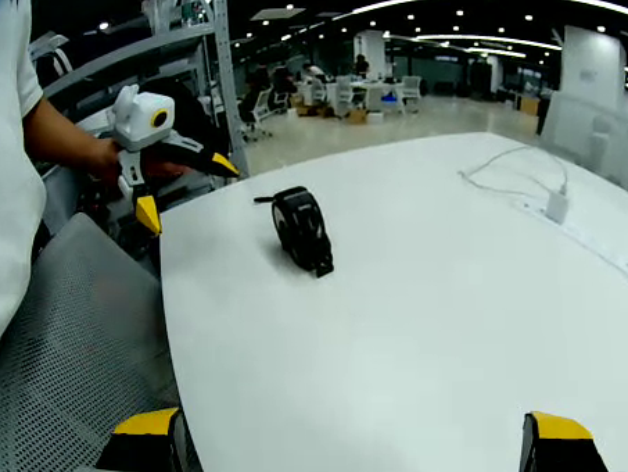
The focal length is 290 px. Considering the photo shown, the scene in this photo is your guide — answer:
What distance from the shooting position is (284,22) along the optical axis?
4446mm

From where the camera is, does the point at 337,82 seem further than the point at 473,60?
No

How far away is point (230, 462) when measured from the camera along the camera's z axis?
16.7 centimetres

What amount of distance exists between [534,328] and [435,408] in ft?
0.476

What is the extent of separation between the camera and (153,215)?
0.288 metres

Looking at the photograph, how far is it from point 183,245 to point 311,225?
0.238 meters

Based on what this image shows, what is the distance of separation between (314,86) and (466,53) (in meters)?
3.094

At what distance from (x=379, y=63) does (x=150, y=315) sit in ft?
18.788

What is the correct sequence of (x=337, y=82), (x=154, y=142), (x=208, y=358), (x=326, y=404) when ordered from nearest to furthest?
(x=326, y=404) → (x=208, y=358) → (x=154, y=142) → (x=337, y=82)

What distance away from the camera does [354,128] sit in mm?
3598

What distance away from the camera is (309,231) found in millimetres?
335

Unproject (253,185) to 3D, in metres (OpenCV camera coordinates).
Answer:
(-0.131, -0.109, 0.614)

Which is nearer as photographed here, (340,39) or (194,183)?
(194,183)

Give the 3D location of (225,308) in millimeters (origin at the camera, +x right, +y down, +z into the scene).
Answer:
(-100, 78, 308)

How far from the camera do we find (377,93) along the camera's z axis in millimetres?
3763

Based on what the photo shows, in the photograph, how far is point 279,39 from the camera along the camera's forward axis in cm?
462.7

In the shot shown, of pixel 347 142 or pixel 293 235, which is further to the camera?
pixel 347 142

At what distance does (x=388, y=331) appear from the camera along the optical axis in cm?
25.9

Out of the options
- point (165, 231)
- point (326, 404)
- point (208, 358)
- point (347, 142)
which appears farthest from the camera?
point (347, 142)

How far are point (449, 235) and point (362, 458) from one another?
31.3 cm

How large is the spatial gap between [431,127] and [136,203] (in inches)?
151.21

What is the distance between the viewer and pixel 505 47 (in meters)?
3.814

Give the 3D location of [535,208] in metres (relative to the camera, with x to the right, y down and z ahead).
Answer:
(0.401, -0.063, 0.426)
